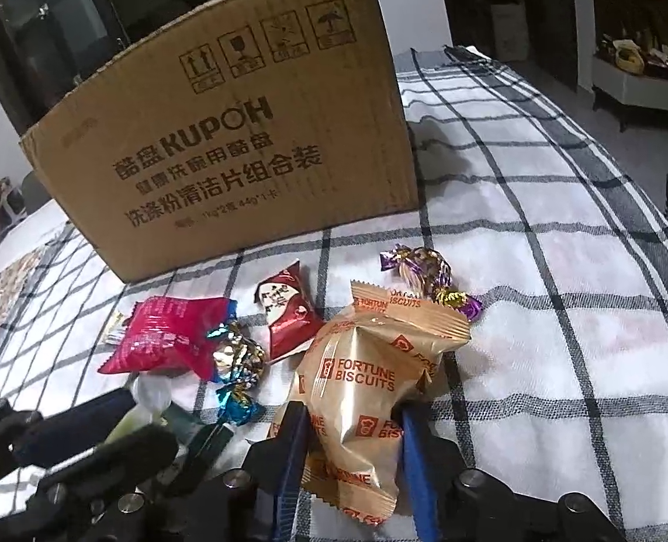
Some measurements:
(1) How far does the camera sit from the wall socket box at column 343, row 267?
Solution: not visible
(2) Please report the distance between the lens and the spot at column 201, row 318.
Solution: roughly 18.2 cm
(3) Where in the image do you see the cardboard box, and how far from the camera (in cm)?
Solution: column 237, row 157, 18.6 cm
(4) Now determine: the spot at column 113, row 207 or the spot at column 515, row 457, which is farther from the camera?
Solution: the spot at column 113, row 207
